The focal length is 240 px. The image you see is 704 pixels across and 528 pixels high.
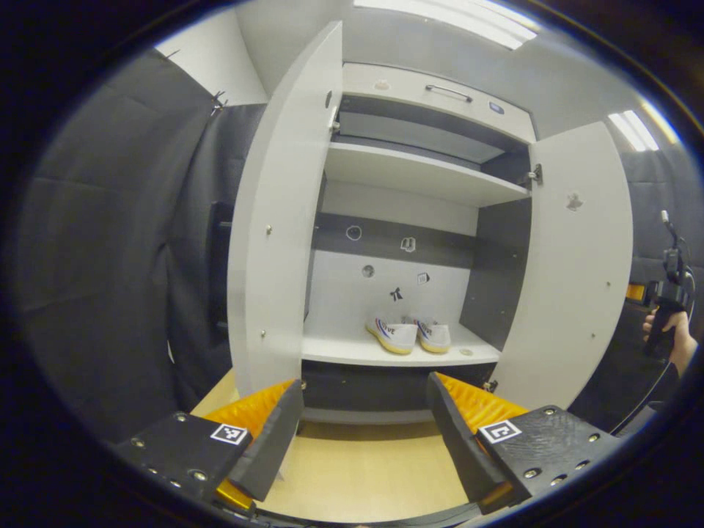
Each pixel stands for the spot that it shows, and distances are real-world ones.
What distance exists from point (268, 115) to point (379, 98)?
418 millimetres

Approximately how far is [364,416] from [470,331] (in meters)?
0.45

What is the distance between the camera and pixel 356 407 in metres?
0.55

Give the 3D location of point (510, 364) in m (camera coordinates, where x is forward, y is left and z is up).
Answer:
(0.425, -0.385, -0.279)

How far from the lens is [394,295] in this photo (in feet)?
2.43

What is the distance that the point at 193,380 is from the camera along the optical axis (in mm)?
864

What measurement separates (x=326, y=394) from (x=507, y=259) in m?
0.68

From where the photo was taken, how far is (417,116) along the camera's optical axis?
1.529 ft

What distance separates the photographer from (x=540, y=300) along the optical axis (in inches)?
14.97

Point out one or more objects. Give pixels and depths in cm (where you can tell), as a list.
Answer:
- dark handle [448, 89]
- shoe cabinet [422, 176]: 52.2 cm

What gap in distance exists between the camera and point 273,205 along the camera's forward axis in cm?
18.9

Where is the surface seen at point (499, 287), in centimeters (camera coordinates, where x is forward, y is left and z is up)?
(55.9, -41.2, -7.3)

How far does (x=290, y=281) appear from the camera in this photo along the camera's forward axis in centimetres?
28.7

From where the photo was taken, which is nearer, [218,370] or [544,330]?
[544,330]

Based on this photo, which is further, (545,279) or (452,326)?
(452,326)

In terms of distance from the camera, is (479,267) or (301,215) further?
(479,267)

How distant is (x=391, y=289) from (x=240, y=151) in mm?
924

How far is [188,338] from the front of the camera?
849 mm
